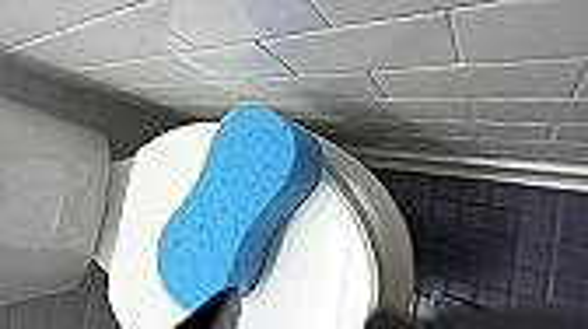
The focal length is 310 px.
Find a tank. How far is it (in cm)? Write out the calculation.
Location: (54, 152)
Opposite edges: (54, 117), (54, 292)
Span in the image = 292 - 117 = 175 px
Actual span ≈ 34.5 cm
Distance from the camera = focal length * actual span / span in the image = 310 * 34.5 / 175 = 61.1 cm
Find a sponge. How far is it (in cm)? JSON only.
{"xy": [260, 169], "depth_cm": 29.8}
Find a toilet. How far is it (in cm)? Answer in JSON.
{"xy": [89, 204], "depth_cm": 61.1}
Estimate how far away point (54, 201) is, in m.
0.565
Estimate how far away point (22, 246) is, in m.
0.535
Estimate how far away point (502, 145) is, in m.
0.444
